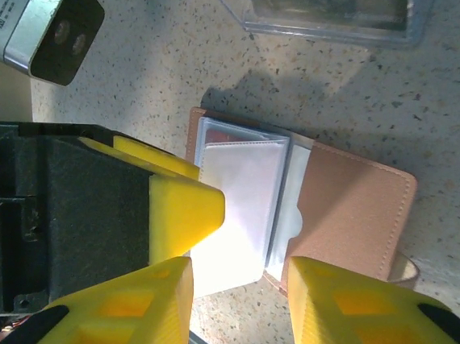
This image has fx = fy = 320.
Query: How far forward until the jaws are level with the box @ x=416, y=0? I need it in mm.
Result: 76 millimetres
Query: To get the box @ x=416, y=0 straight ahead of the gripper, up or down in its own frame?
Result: up
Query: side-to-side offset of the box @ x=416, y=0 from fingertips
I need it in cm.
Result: 7.3 centimetres to the right
